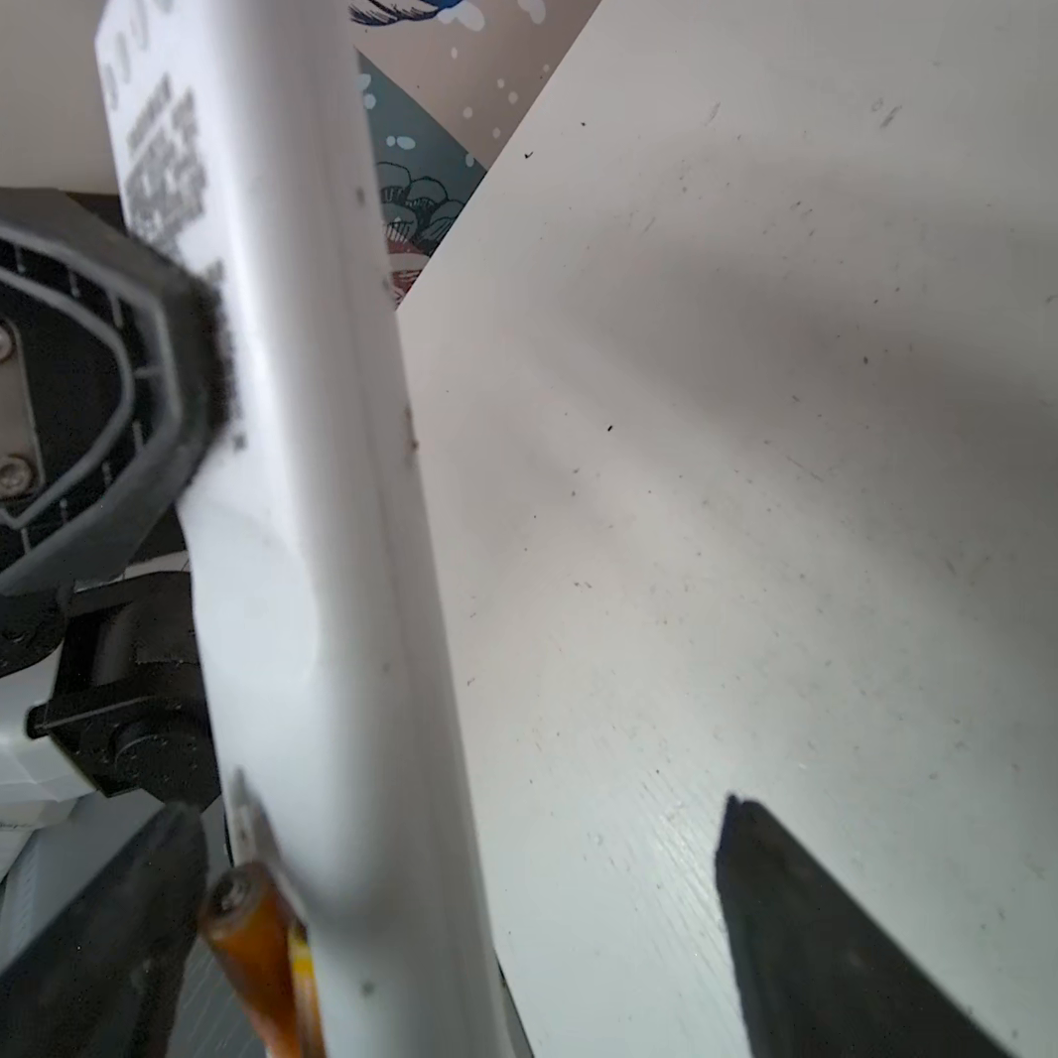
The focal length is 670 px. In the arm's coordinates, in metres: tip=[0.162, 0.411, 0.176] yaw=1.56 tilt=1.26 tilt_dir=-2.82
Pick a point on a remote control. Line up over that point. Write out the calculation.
Remote control: at (319, 485)
Spot straight below the gripper: (456, 834)
Error right in the image ≈ 0.026 m (as if seen from straight overhead; perspective puts the point's pixel left of the landing spot)
Error up in the image ≈ 0.022 m
Image right, in the arm's axes = (cos(yaw), sin(yaw)) = (cos(1.56), sin(1.56)) = (0.011, 1.000)
Image up, in the arm's axes = (-sin(yaw), cos(yaw)) = (-1.000, 0.011)
Move = error right * image right + error up * image up = 0.026 * (0.011, 1.000) + 0.022 * (-1.000, 0.011) = (-0.022, 0.026) m
Goal = tip + move = (0.162, 0.411) + (-0.022, 0.026) = (0.140, 0.437) m
Length of the move = sqrt((-0.022)^2 + 0.026^2) = 0.034 m
Lined up to begin with (within 0.02 m)? 0.034 >= 0.02, so no
